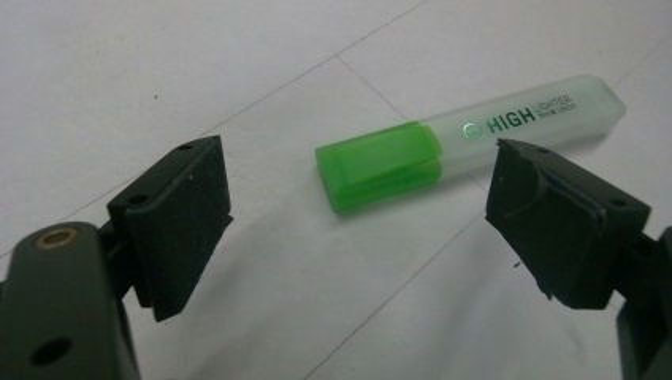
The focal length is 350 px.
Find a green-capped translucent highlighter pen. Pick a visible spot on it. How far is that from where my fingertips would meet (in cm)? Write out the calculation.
Where the fingertips would meet: pixel (351, 175), depth ≈ 10.8 cm
Green-capped translucent highlighter pen: pixel (395, 160), depth ≈ 11.9 cm
Ahead = object depth - fingertip depth = 11.9 - 10.8 = 1.1 cm
Right of the fingertips ≈ 1.6 cm
Down from the fingertips ≈ -0.6 cm
Total distance = √(ahead² + right² + down²) = √(1.1² + 1.6² + (-0.6)²) = 2.0 cm
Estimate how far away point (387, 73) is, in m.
0.15
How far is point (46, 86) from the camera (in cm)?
14.8
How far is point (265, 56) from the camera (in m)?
0.16
